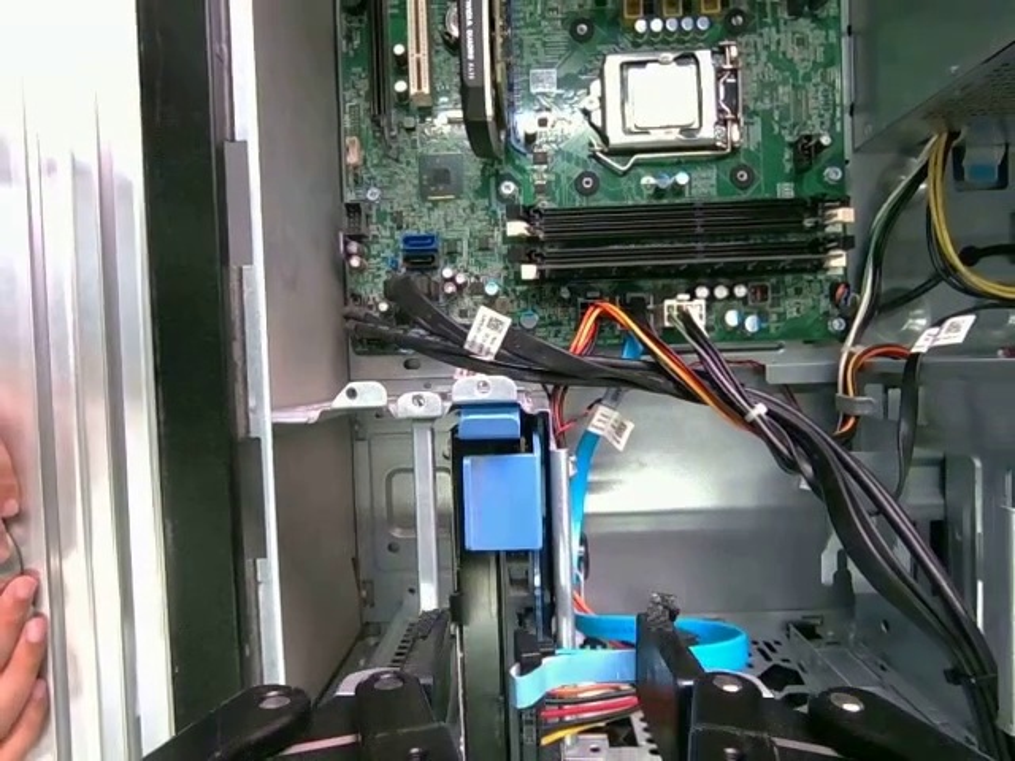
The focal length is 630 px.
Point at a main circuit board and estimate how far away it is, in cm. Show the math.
Position in the image: (435, 210)
Endpoints: (344, 172), (844, 172)
Size in pixels = 844 − 344 = 500 px
Physical size ≈ 24.4 cm
Distance = focal length × physical size ÷ size in pixels = 630 × 24.4 ÷ 500 = 30.7 cm
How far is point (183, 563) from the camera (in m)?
0.158
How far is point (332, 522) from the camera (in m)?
0.287
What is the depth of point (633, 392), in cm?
32.7
